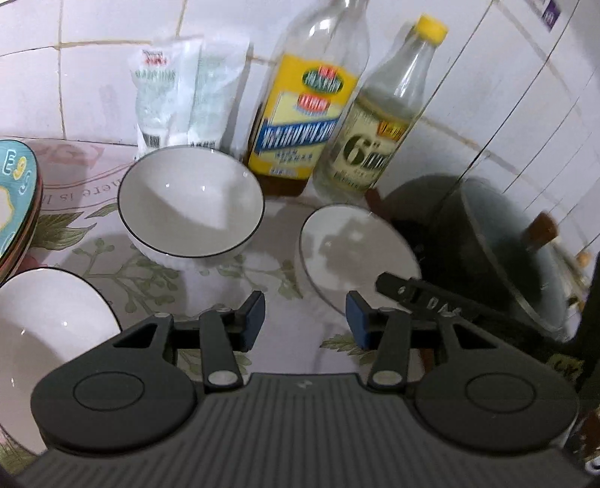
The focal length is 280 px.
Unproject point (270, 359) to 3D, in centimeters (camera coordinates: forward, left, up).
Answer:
(20.2, 2.5, -9.9)

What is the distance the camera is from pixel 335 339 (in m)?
0.23

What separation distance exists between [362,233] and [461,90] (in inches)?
9.78

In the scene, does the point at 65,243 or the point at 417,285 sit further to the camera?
the point at 65,243

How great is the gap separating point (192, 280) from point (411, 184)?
1.179 ft

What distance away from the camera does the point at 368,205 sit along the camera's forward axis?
1.237 feet

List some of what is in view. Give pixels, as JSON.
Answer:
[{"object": "teal fried-egg plate", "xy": [15, 192]}]

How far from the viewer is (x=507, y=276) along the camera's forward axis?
0.22 meters

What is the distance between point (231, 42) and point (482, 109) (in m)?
0.35

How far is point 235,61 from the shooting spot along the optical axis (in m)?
0.23

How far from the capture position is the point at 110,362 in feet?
0.19

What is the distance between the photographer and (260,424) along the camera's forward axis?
4.7cm

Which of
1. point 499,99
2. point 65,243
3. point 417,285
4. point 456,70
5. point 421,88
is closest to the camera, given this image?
point 417,285

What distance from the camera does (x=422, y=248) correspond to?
1.157 feet

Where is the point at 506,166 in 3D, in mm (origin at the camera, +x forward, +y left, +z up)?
(415, -384, 125)

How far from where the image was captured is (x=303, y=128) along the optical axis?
0.26 meters

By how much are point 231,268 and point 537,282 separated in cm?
33.0

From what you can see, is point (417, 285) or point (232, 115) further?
point (232, 115)
